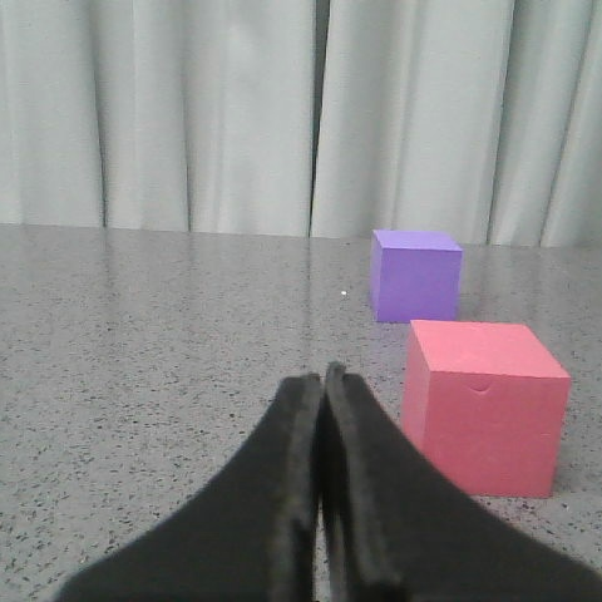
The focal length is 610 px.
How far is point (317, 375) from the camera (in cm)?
12.2
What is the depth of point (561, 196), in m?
0.718
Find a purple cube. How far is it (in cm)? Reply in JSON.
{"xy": [415, 266], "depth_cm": 46.1}
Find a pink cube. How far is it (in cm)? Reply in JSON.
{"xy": [485, 391], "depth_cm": 26.1}
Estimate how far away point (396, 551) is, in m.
0.063
